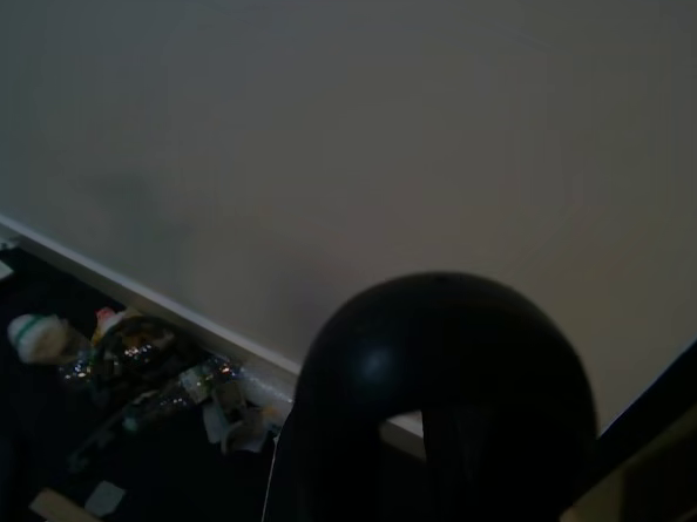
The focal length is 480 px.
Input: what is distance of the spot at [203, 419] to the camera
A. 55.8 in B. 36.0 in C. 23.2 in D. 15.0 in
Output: C
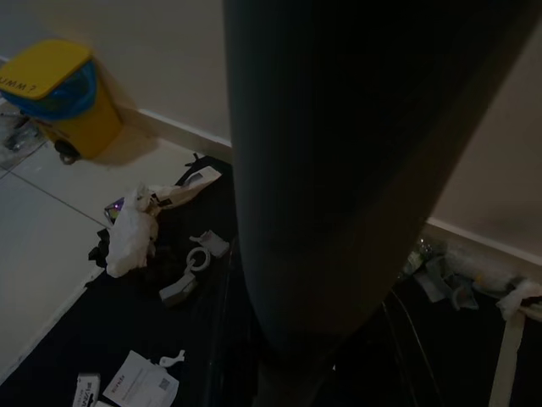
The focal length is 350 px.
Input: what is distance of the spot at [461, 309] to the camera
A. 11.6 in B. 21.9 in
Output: B
